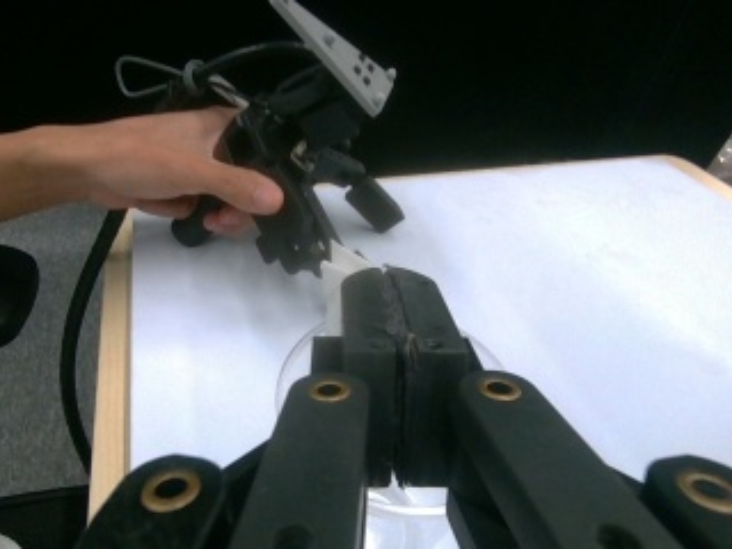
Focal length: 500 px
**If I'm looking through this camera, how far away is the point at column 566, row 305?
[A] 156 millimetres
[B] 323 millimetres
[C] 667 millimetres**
[B]

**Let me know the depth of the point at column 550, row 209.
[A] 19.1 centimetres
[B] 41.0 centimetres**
[B]

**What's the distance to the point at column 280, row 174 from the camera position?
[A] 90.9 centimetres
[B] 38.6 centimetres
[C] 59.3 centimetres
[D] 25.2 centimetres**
[D]

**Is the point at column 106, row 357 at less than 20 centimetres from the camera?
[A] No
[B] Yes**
[A]

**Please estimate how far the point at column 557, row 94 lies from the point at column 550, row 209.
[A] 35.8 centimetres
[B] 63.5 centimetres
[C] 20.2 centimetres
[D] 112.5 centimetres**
[D]

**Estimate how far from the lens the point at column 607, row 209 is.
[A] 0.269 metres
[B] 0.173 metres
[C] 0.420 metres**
[C]

